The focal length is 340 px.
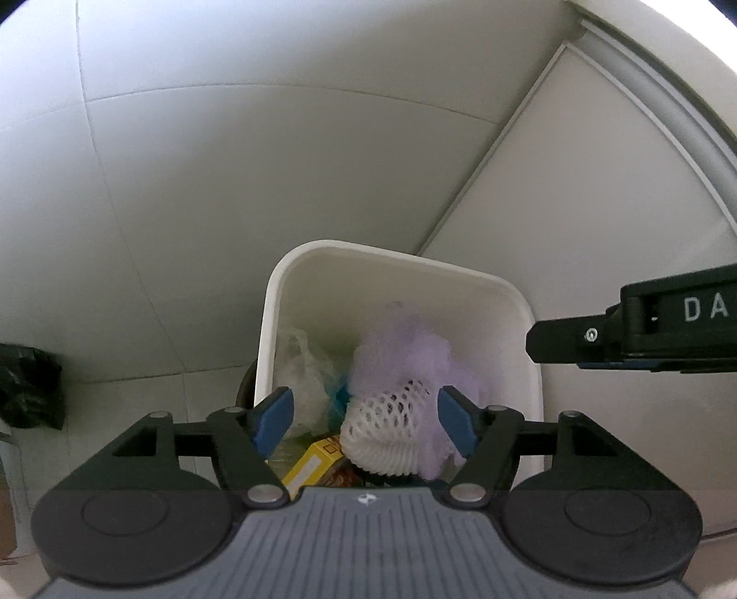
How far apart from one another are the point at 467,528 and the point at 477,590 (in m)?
0.01

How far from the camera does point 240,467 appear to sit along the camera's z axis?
0.07 meters

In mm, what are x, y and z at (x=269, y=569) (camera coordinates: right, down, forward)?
(-15, 39, 39)

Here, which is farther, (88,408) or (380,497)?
(88,408)

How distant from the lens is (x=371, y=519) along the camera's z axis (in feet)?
0.17

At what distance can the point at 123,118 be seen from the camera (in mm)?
182

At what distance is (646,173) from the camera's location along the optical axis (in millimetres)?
160

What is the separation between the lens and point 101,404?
0.55 metres

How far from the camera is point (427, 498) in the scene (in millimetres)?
58

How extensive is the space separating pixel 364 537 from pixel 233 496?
0.03m

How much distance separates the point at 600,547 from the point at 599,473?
0.074ft

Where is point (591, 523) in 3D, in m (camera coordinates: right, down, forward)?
(0.039, 0.037, 0.042)

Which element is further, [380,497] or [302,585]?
[380,497]

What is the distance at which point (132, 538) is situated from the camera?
0.122ft

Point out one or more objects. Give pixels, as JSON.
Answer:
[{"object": "white foam fruit net", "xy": [385, 435]}, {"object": "white bin", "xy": [524, 313]}, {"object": "yellow carton", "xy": [313, 463]}, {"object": "clear plastic bag", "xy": [304, 368]}]

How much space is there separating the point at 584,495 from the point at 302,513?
54 mm

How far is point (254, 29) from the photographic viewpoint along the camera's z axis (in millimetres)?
164
